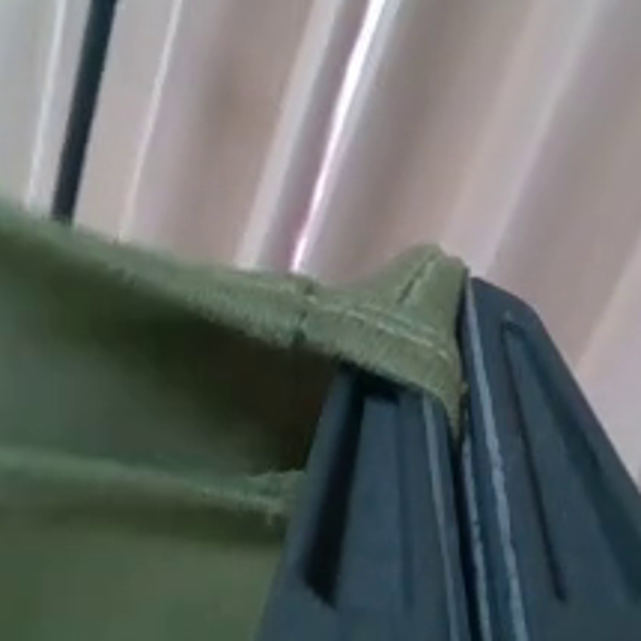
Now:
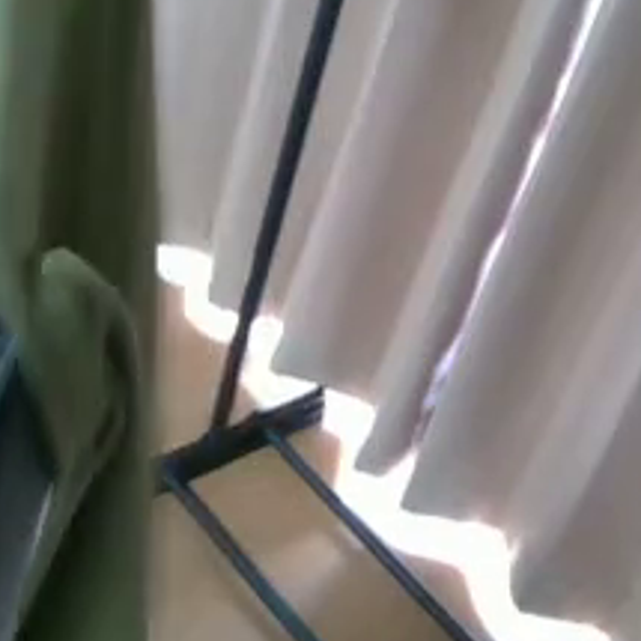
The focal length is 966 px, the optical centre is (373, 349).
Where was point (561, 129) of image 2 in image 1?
[323, 236]
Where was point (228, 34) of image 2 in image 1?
out of view
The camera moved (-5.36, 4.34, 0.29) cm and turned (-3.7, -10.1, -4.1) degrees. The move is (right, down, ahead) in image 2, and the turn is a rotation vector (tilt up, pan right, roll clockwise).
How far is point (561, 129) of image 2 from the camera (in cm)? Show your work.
Match in image 1: (323, 236)
Lens distortion: small
Corrected for the turn = (323, 236) rotated by (3.7, 10.1, 4.1) degrees = (505, 174)
Parallax in x = 505 - 561 = -56 px
Pixels from centre = 505 - 373 = 132 px
Depth = (focal length * move right - pixels from centre * move ahead) / parallax = (966 * (-5.36) - 132 * 0.29) / (-56) = (-5177.76 - 38.28) / (-56) = -5216.04 / (-56) = 93.1 cm
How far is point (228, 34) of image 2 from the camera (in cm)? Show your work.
Match in image 1: out of view, so can't triangulate
Depth ≈ 119.7 cm
